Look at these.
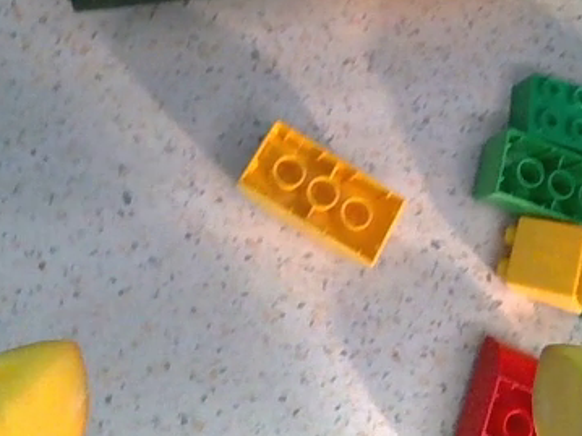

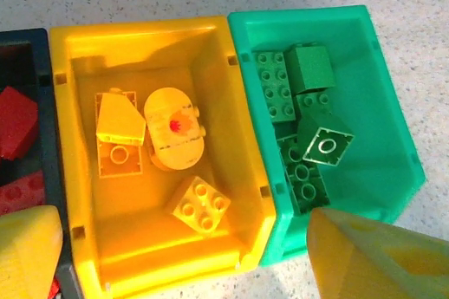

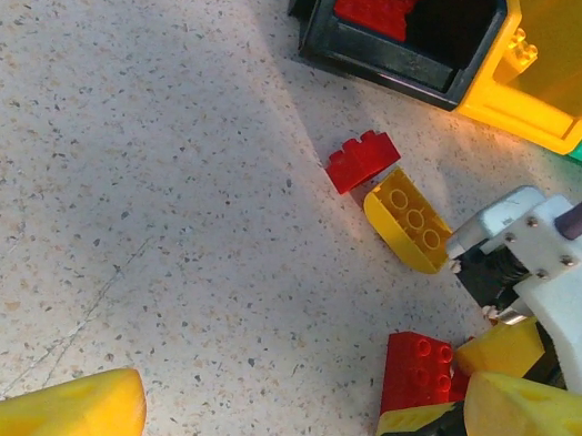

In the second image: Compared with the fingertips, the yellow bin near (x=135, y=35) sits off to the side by 3.2 centimeters to the left.
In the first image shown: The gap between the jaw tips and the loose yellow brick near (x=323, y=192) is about 16.7 centimeters.
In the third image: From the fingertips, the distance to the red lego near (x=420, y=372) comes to 16.3 centimeters.
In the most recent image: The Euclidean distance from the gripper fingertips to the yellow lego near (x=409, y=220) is 19.8 centimeters.
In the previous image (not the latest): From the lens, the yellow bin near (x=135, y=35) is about 22.0 centimeters away.
